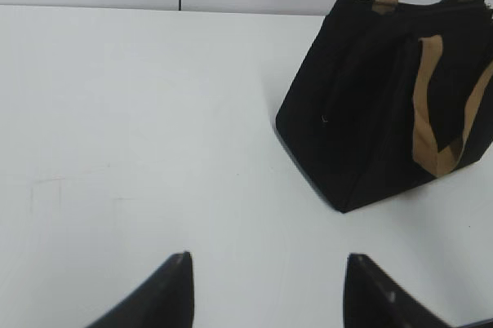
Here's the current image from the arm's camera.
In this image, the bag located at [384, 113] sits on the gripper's right.
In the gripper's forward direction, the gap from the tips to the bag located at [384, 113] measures 0.25 metres.
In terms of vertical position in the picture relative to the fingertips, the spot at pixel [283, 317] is further down.
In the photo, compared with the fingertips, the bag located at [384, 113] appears higher.
